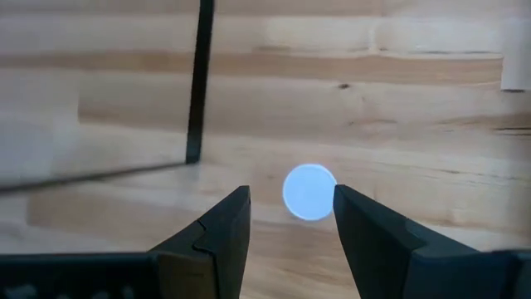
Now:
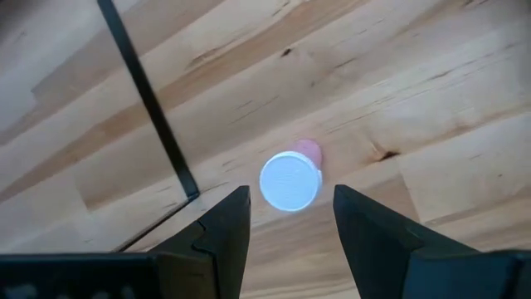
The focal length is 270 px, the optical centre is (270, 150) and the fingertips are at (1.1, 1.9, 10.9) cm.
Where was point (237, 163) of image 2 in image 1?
[249, 153]
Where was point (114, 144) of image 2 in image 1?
[144, 75]
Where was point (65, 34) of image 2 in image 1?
out of view
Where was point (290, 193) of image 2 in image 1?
[307, 203]
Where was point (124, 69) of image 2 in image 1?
[195, 18]
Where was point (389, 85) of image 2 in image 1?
[410, 158]
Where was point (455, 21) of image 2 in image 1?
[481, 136]
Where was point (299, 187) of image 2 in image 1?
[316, 201]
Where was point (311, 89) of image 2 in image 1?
[347, 127]
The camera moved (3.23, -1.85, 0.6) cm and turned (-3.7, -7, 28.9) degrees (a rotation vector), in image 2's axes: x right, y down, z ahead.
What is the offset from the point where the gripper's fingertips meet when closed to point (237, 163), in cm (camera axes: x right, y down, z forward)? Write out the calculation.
Match in image 1: (249, 153)
Lens distortion: small
Corrected for the turn = (249, 153) rotated by (3.7, 7, -28.9) degrees = (280, 138)
Disparity in x = 280 - 237 = 43 px
Pixels from centre = 280 - 270 = 10 px
Depth = (focal length * move right - pixels from centre * move ahead) / disparity = (270 * 3.23 - 10 * 0.6) / 43 = (872.1 - 6) / 43 = 866.1 / 43 = 20.1 cm
Right of the camera = (x - centre x) * depth / focal length = (237 - 270) * 20.1 / 270 = -2.5 cm
Down from the camera = (y - centre y) * depth / focal length = (163 - 150) * 20.1 / 270 = 1.0 cm
From the fingertips = (right, down, depth) - fingertips = (-2.5, 1.0, 20.1) - (1.1, 1.9, 10.9) = (-3.6, -0.9, 9.2) cm
Between the fingers? no
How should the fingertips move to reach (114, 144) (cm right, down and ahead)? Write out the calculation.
Match in image 1: (144, 75)
Lens distortion: small
Corrected for the turn = (144, 75) rotated by (3.7, 7, -28.9) degrees = (156, 121)
Disparity in x = 156 - 114 = 42 px
Pixels from centre = 156 - 270 = -114 px
Depth = (focal length * move right - pixels from centre * move ahead) / disparity = (270 * 3.23 - (-114) * 0.6) / 42 = (872.1 - (-68.4)) / 42 = 940.5 / 42 = 22.4 cm
Right of the camera ≈ -13.1 cm
Down from the camera ≈ -0.5 cm
From the fingertips = (right, down, depth) - fingertips = (-13.1, -0.5, 22.4) - (1.1, 1.9, 10.9) = (-14.2, -2.4, 11.5) cm
Between the fingers? no
